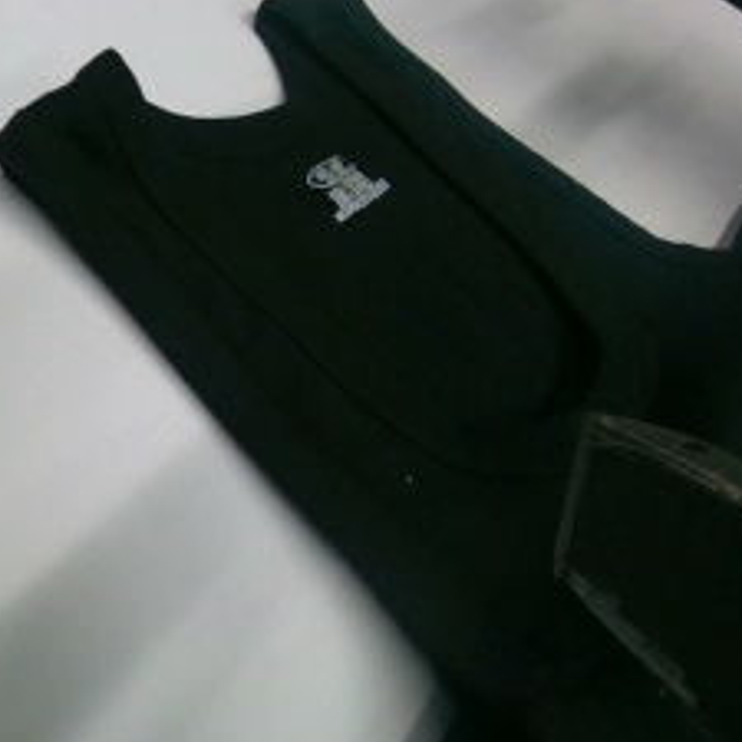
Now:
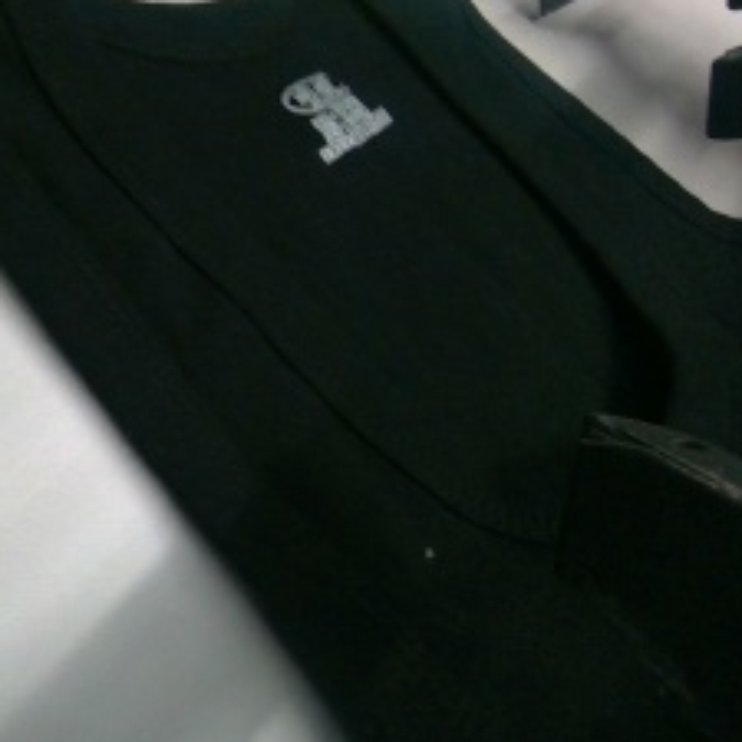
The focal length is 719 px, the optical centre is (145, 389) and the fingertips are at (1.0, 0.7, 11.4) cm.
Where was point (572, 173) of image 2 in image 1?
[537, 217]
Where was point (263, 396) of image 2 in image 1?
[296, 381]
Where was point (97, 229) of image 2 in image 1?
[183, 277]
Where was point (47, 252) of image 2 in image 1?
[153, 294]
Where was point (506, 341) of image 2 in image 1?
[474, 342]
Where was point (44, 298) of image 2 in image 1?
[153, 324]
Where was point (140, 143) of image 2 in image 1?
[207, 218]
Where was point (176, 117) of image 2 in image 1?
[231, 198]
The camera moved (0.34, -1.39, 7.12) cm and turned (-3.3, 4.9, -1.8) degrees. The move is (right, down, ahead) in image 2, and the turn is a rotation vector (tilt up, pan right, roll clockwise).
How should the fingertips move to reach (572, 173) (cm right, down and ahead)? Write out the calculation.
Match in image 1: (537, 217)
Lens distortion: small
Corrected for the turn = (537, 217) rotated by (3.3, -4.9, 1.8) degrees = (471, 192)
Shift in x = 471 - 572 = -101 px
Pixels from centre = 471 - 145 = 326 px
Depth = (focal length * move right - pixels from centre * move ahead) / shift = (719 * 0.34 - 326 * 7.12) / (-101) = (244.46 - 2321.12) / (-101) = -2076.66 / (-101) = 20.6 cm
Right of the camera ~ 12.4 cm
Down from the camera ~ -6.3 cm
From the fingertips = (right, down, depth) - fingertips = (12.4, -6.3, 20.6) - (1.0, 0.7, 11.4) = (11.4, -7.0, 9.2) cm
Between the fingers? no
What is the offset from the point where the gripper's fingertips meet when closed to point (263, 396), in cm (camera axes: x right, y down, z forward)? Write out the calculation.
Match in image 1: (296, 381)
Lens distortion: small
Corrected for the turn = (296, 381) rotated by (3.3, -4.9, 1.8) degrees = (234, 344)
Shift in y = 344 - 396 = -52 px
Pixels from centre = 344 - 389 = -45 px
Depth = (focal length * move down - pixels from centre * move ahead) / shift = (719 * (-1.39) - (-45) * 7.12) / (-52) = (-999.41 - (-320.4)) / (-52) = -679.01 / (-52) = 13.1 cm
Right of the camera = (x - centre x) * depth / focal length = (263 - 145) * 13.1 / 719 = 2.1 cm
Down from the camera = (y - centre y) * depth / focal length = (396 - 389) * 13.1 / 719 = 0.1 cm
From the fingertips = (right, down, depth) - fingertips = (2.1, 0.1, 13.1) - (1.0, 0.7, 11.4) = (1.1, -0.6, 1.7) cm
Between the fingers? no
